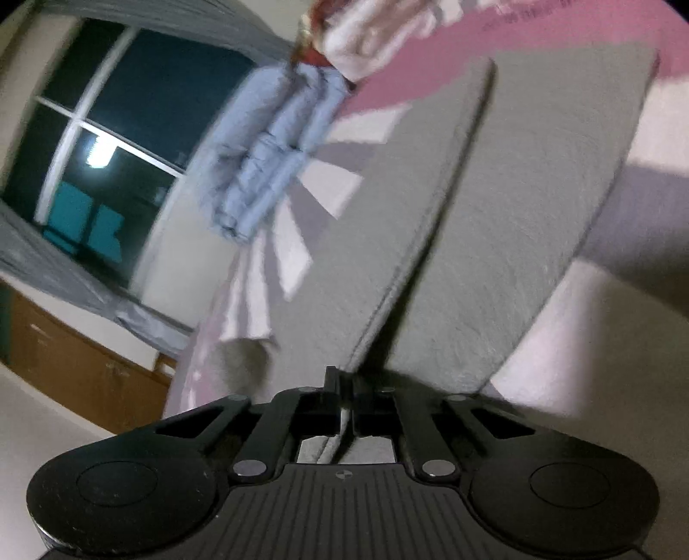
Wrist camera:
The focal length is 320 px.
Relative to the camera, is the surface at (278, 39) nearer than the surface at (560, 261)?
nope
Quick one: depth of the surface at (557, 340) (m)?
0.09
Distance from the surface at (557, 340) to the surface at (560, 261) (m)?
0.03
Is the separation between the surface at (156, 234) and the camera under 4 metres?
yep
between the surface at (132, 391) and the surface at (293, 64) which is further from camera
surface at (132, 391)
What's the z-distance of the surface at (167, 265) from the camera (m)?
1.63
